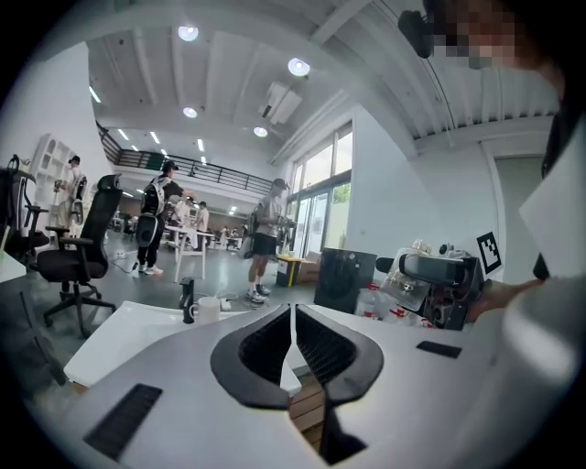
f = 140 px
Can you measure point [310, 262] to point [396, 218]? Measure in m. Number only.
1.75

the camera and point [243, 181] less than 10m apart? (Y/N)
Y

Tell me how far into the scene point [215, 121] sits, measured from the camera. Measure in m. Number only.
4.78

i need the depth for point [310, 262]
Measure in m. Number only.
2.81

Is it the case that point [396, 218] is closer to the camera than point [244, 121]? (Y/N)
Y

